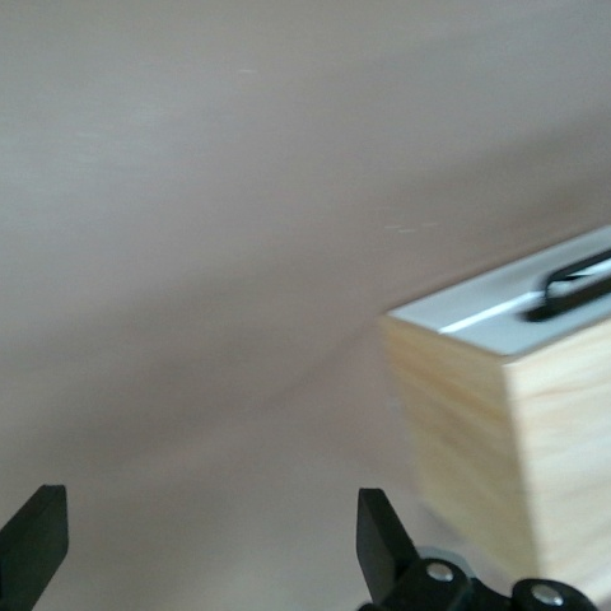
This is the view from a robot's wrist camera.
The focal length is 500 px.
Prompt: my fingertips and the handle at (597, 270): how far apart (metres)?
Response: Roughly 0.445 m

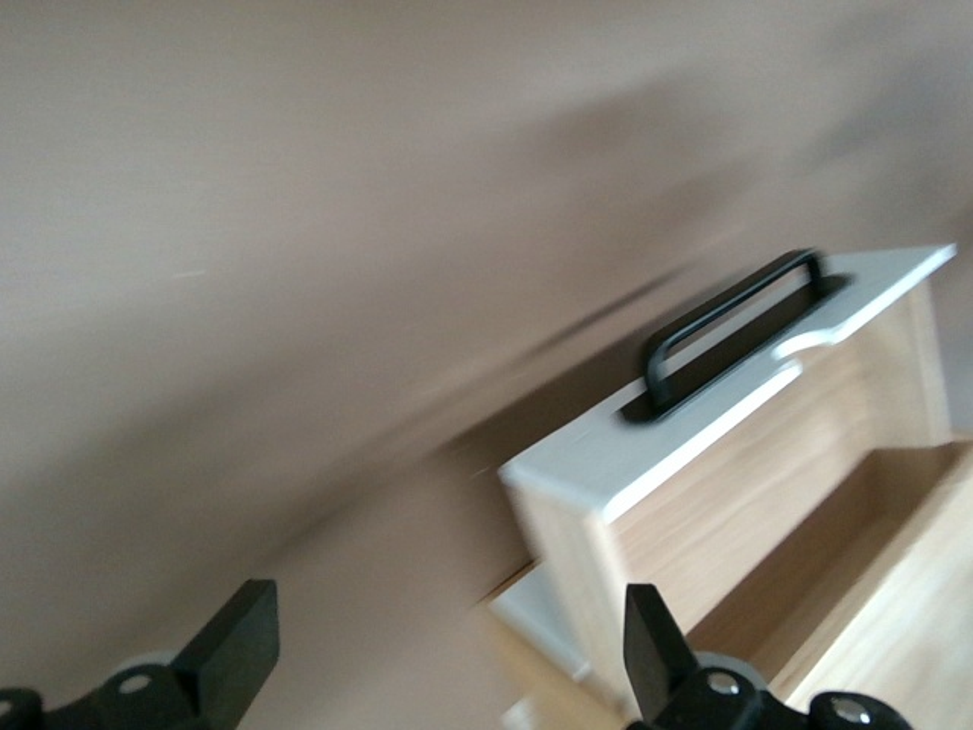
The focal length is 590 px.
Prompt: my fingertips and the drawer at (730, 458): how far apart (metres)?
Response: Roughly 0.299 m

